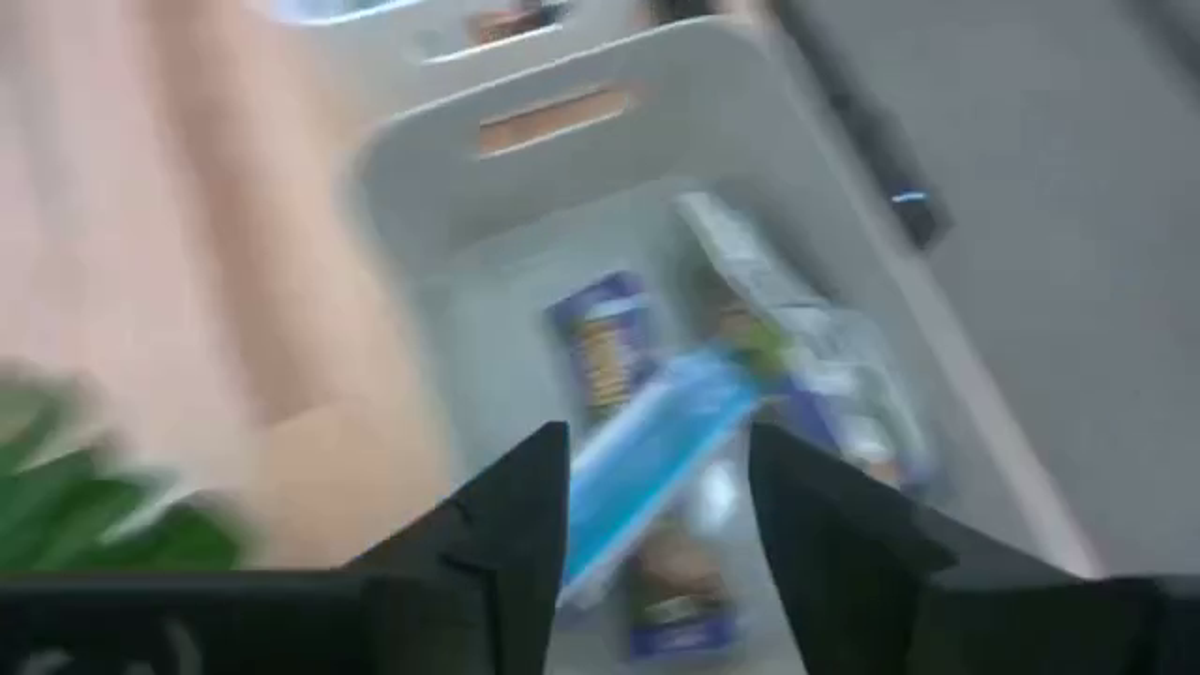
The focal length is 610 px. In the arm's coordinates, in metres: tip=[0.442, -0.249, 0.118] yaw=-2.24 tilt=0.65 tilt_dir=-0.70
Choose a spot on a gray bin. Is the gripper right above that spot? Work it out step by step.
Gray bin: pixel (447, 203)
Going straight down, the gripper lands at: (624, 481)
Error right in the picture ~ -0.065 m
Error up in the picture ~ 0.098 m
Picture right, in the arm's axes = (cos(yaw), sin(yaw)) = (cos(-2.24), sin(-2.24)) = (-0.620, -0.784)
Picture up, in the arm's axes = (-sin(yaw), cos(yaw)) = (0.784, -0.620)
Move = error right * picture right + error up * picture up = -0.065 * (-0.620, -0.784) + 0.098 * (0.784, -0.620) = (0.117, -0.010) m
Goal = tip + move = (0.442, -0.249) + (0.117, -0.010) = (0.559, -0.259) m
Distance to move = sqrt(0.117**2 + (-0.010)**2) = 0.117 m
Lined up (within 0.02 m)? 0.117 >= 0.02, so no
